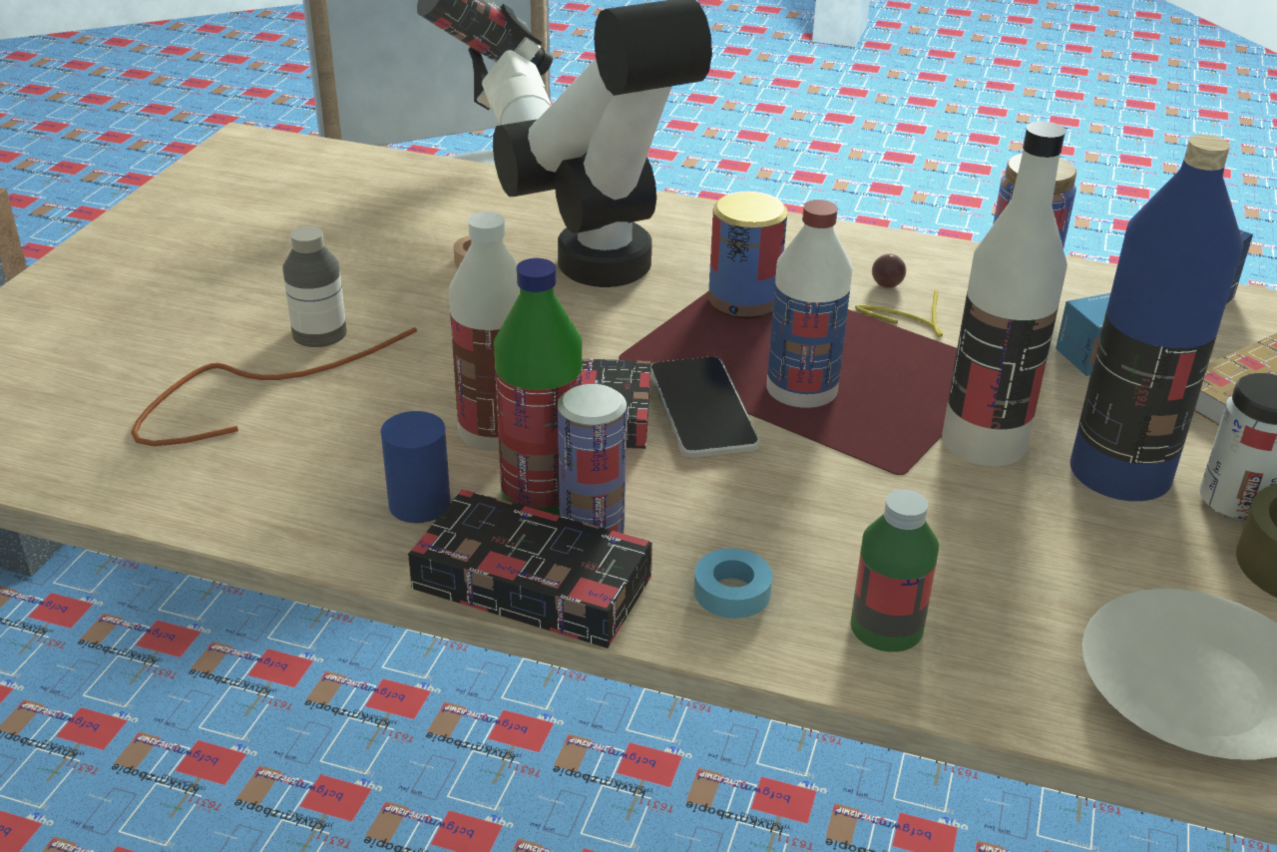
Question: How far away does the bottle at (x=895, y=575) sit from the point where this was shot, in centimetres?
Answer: 102.1

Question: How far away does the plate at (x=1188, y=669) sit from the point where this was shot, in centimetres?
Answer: 104.9

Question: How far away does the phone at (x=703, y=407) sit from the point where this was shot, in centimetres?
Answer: 130.5

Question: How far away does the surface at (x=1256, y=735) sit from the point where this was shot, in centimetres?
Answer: 99.3

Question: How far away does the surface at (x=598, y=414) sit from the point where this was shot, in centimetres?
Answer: 107.6

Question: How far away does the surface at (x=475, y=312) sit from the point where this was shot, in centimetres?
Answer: 118.0

